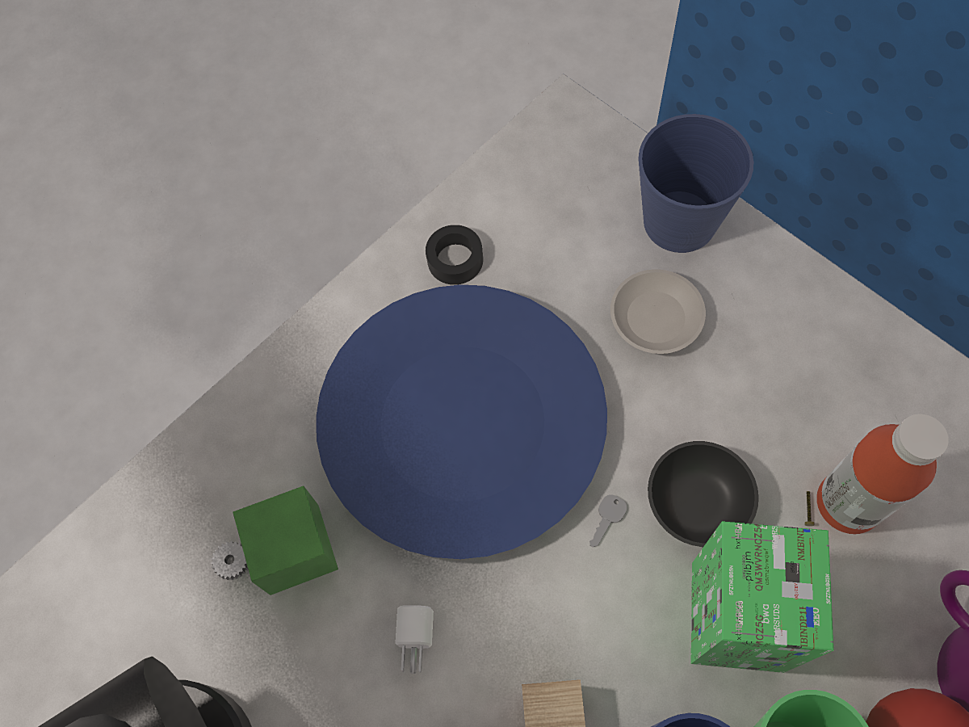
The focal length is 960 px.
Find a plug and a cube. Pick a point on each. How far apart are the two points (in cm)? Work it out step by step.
Plug: at (413, 632), depth: about 69.2 cm
Cube: at (284, 540), depth: about 69.5 cm
Offset in the image plane: about 11.5 cm
Depth offset = 69.5 - 69.2 = 0.3 cm
Straight-line distance = sqrt(offset in the image plane^2 + depth offset^2) = sqrt(11.5^2 + 0.3^2) = 11.5 cm
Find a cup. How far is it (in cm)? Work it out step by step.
Location: (691, 177)
Edge pixels: (647, 234), (722, 121)
Span in the image = sqrt((722 - 647)^2 + (234 - 121)^2) = 136 px
Physical span: about 11.1 cm
Distance from the camera = focal length * physical span / span in the image = 960 * 11.1 / 136 = 78.4 cm
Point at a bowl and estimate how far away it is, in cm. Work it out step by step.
Location: (657, 311)
Edge pixels: (610, 311), (705, 311)
Span in the image = 705 - 610 = 95 px
Physical span: about 7.8 cm
Distance from the camera = focal length * physical span / span in the image = 960 * 7.8 / 95 = 78.8 cm
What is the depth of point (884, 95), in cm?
93.4
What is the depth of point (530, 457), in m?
0.77
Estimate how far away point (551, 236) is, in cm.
85.0
